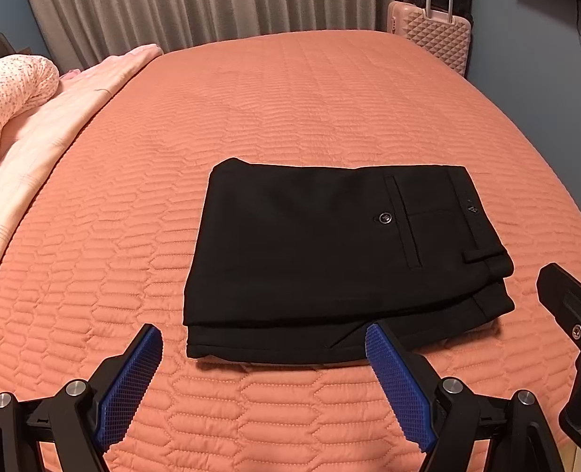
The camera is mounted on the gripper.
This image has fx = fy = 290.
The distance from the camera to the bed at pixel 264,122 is 60.5 cm.
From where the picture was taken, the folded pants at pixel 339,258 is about 33.5 cm away.
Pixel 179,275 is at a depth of 38.5 cm.
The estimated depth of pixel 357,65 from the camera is 80.4 cm.
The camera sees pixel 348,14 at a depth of 133.7 cm.
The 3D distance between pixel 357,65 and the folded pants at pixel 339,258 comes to 76.0 cm.
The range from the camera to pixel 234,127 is 60.5 cm.
